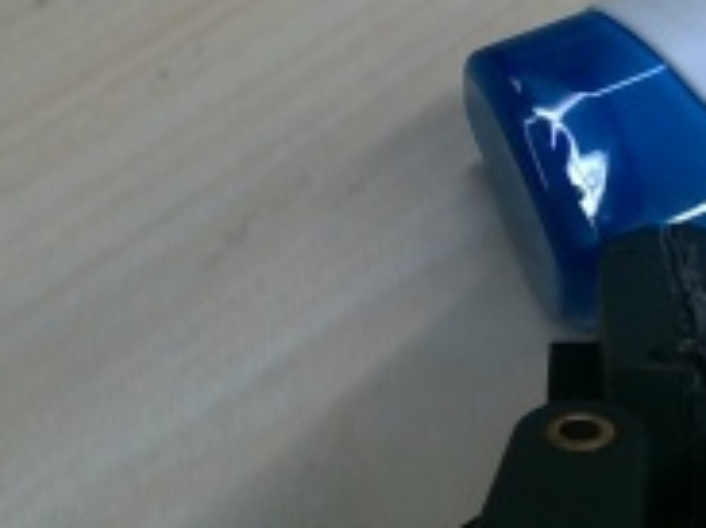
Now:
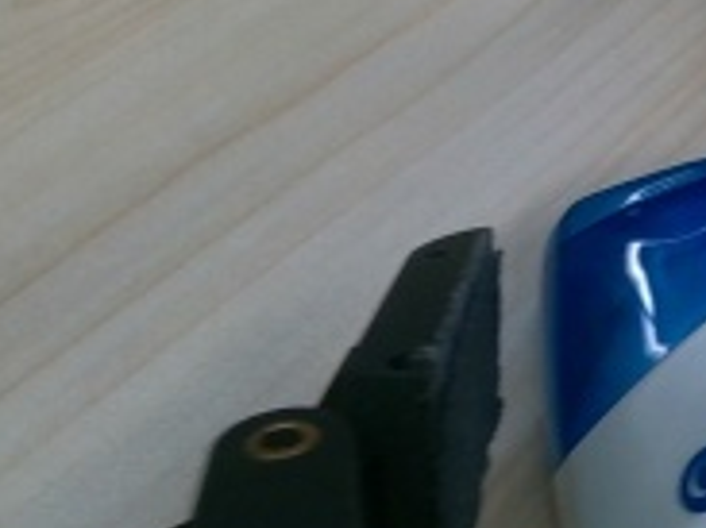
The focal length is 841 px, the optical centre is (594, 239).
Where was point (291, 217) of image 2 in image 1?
out of view
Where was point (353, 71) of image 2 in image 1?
out of view
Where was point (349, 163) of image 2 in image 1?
out of view
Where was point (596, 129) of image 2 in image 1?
out of view
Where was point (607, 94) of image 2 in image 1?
out of view
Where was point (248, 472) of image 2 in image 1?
on the gripper
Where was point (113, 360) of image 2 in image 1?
out of view
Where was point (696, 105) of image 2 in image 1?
out of view
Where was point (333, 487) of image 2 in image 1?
on the gripper
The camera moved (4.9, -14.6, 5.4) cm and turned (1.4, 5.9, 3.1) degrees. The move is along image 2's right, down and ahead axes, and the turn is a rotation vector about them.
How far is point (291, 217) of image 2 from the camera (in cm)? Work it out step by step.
Match in image 1: out of view, so can't triangulate
Estimated depth ~ 15.6 cm
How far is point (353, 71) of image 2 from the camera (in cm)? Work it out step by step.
Match in image 1: out of view, so can't triangulate
Estimated depth ~ 17.0 cm
